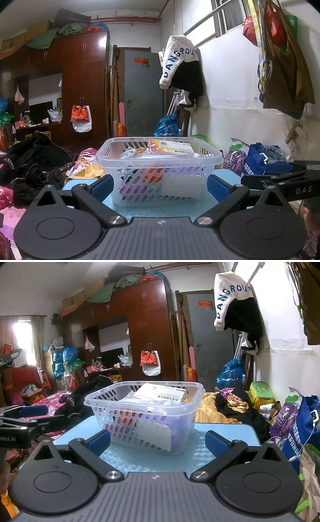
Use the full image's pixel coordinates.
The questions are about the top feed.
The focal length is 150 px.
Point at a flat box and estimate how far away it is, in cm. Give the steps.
Pixel: (172, 149)
Edge pixels: (149, 145), (192, 149)
Apparent size = √((192 - 149)² + (149 - 145)²) = 43 px
Physical size ≈ 12.3 cm
Depth = focal length × physical size / apparent size = 150 × 12.3 / 43 = 42.9 cm
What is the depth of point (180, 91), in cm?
186.7
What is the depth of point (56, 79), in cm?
232.2
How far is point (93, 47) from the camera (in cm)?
199.1
